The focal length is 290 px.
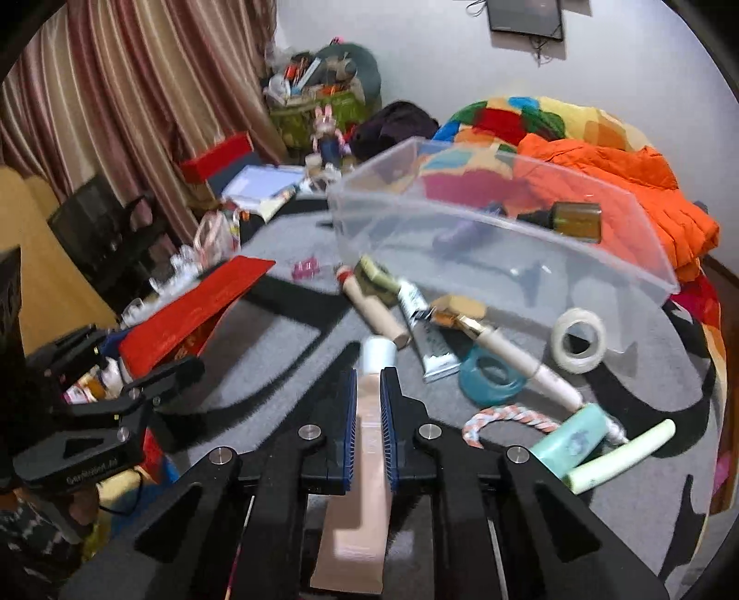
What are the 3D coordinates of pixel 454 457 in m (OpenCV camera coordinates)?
(0.024, 0.040, 0.065)

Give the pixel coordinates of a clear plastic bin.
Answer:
(485, 231)

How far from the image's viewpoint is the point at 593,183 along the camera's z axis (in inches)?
7.63

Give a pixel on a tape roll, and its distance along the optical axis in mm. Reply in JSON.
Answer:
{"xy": [580, 342], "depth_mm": 161}

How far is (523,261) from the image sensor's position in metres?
0.155

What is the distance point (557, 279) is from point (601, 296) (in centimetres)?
3.4

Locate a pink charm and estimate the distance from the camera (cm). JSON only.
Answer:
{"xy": [307, 268], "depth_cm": 25.1}

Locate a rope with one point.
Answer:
[508,412]

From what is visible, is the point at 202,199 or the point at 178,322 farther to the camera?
the point at 202,199

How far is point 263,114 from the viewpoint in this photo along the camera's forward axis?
1.477 m

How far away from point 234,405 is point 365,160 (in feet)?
3.337

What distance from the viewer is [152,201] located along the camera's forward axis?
3.817ft

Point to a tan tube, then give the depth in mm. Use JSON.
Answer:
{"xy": [374, 309], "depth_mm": 192}

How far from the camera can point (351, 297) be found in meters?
0.212

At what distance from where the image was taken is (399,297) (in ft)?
0.665

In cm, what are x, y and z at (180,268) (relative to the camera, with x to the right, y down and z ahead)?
(-53.6, -11.0, 71.1)

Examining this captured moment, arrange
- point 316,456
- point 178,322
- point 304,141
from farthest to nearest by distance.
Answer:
point 304,141 → point 178,322 → point 316,456

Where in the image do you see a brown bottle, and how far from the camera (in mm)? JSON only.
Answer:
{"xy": [573, 222], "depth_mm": 207}

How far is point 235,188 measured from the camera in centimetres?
81.9

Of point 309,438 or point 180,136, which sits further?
point 180,136

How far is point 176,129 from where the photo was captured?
1160mm

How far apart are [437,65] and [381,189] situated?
5.409 ft

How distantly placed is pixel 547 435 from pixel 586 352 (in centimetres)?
5.7
